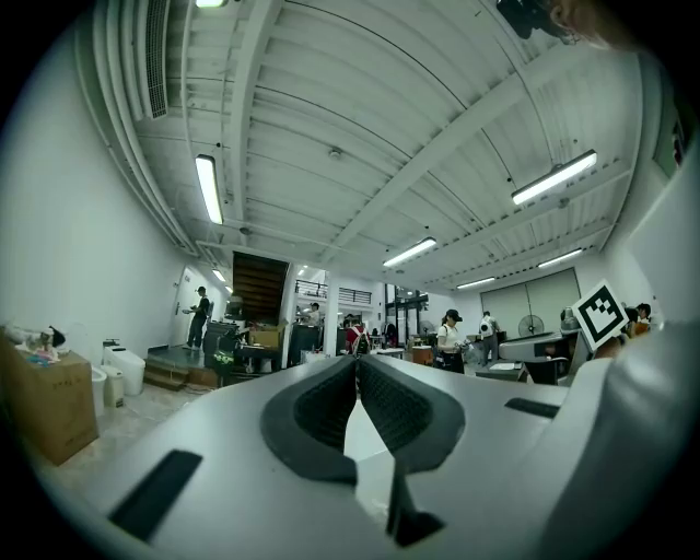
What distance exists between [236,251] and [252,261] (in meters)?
0.564

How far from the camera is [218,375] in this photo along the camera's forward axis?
5.870ft

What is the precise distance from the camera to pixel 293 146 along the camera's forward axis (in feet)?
4.336

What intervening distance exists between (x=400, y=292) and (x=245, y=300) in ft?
17.017

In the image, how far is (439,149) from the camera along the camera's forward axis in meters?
1.167

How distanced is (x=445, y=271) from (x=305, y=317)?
158.82 inches

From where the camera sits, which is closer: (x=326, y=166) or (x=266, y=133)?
(x=266, y=133)

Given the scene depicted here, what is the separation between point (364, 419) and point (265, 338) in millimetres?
2352

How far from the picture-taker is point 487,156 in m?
1.211

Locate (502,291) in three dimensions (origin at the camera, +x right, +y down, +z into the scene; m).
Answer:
(5.394, 0.489, 4.776)

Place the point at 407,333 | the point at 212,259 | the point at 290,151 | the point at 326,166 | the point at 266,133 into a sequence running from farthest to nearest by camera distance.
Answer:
the point at 407,333, the point at 212,259, the point at 326,166, the point at 290,151, the point at 266,133

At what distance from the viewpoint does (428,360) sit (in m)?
4.390

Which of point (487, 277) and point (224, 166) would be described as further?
point (487, 277)

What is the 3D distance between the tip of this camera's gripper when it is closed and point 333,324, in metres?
3.474

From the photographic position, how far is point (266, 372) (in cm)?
264.0

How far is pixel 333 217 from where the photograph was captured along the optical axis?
7.960ft

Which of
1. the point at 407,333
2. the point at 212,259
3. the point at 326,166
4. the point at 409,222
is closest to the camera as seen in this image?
the point at 326,166

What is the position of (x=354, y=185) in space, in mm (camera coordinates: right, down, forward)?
(21, -1116, 1838)

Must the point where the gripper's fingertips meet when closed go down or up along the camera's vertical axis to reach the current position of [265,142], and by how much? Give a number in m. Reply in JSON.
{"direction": "up", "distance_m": 1.391}

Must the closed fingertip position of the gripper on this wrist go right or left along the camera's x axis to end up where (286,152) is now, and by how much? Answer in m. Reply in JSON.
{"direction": "left", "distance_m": 0.695}

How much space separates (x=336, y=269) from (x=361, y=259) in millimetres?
637

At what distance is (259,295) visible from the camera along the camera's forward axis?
4150 millimetres

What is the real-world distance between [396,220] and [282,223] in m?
1.849

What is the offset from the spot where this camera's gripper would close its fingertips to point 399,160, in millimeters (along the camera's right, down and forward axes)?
(472, -1270, 1353)

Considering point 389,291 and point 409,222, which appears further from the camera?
point 389,291

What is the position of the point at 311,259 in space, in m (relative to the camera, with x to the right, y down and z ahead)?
(-0.930, -0.405, 3.585)

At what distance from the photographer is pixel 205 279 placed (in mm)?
3791
